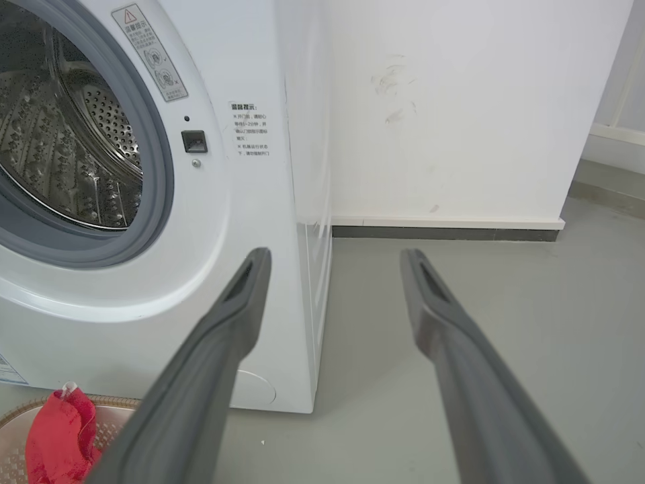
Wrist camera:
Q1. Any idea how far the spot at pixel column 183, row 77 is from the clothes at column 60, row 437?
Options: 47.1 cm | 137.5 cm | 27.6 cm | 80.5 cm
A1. 47.1 cm

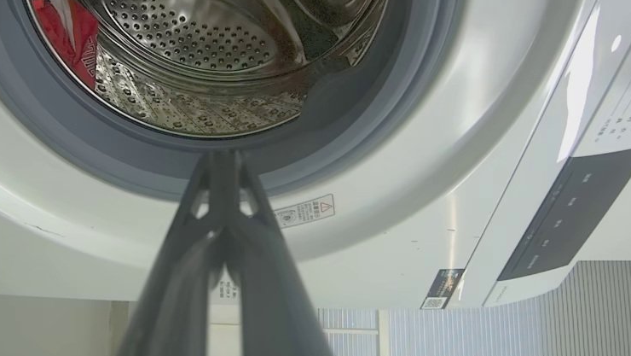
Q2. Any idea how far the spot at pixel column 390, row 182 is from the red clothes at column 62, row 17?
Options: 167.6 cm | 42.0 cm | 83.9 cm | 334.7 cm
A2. 42.0 cm

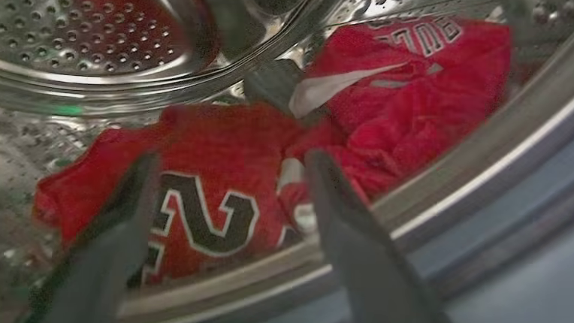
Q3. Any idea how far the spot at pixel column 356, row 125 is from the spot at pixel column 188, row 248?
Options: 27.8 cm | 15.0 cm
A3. 15.0 cm

